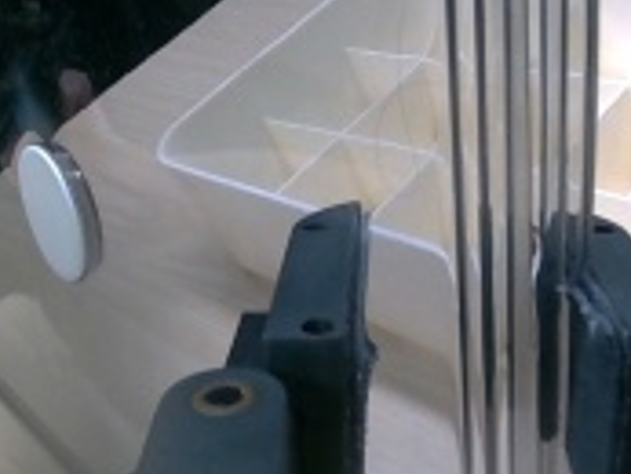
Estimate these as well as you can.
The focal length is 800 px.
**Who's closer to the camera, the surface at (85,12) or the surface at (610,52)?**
the surface at (85,12)

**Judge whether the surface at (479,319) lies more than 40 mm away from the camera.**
yep

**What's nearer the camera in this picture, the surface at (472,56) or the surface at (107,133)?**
the surface at (472,56)

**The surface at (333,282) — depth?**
86 mm

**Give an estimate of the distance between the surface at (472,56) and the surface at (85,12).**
150 mm

